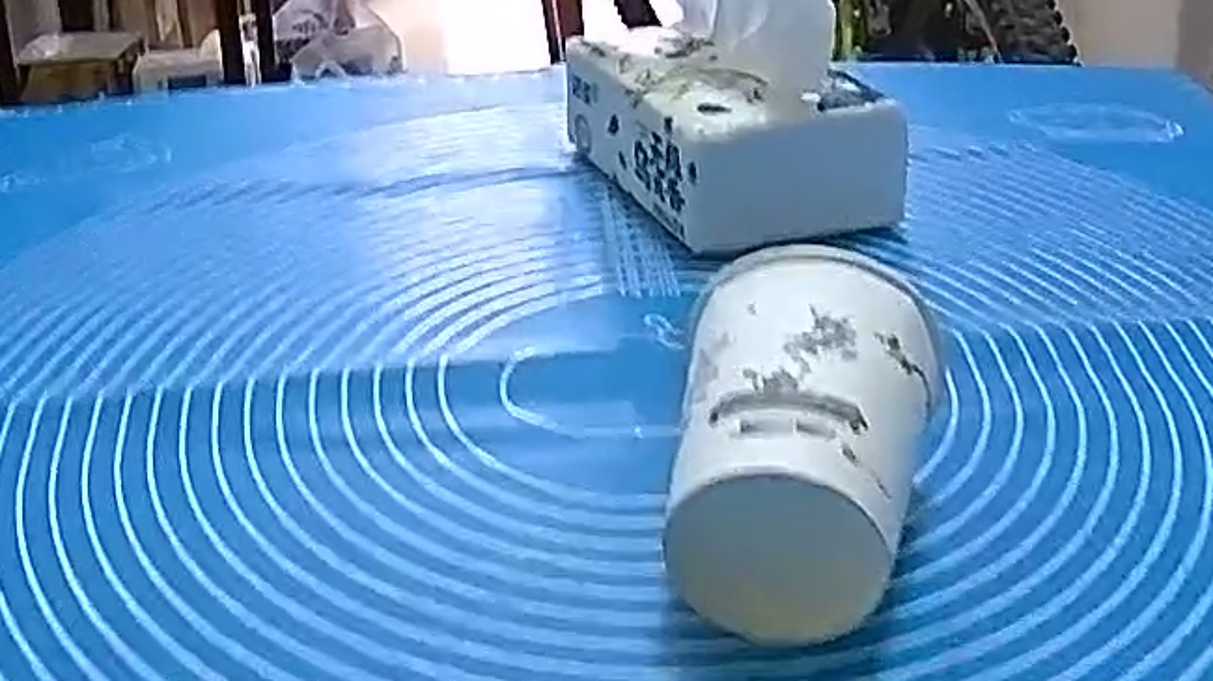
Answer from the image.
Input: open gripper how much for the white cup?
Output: 5.0cm
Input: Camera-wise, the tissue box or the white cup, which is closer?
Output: The white cup
